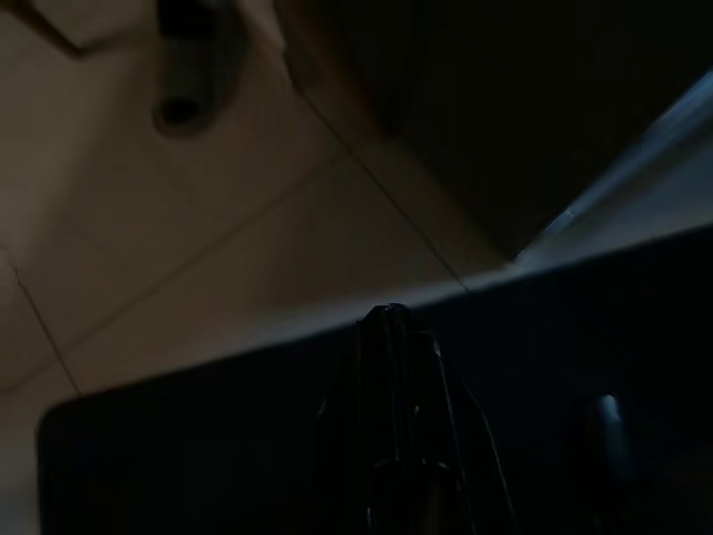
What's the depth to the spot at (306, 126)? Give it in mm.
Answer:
Approximately 803 mm.
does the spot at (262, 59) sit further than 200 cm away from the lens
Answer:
No
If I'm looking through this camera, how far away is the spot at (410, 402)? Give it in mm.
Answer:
Maybe 76 mm.
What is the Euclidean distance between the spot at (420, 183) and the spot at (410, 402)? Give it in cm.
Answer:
About 70 cm apart.
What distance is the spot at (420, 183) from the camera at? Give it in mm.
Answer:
It's about 754 mm away.
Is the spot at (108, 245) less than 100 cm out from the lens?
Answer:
Yes
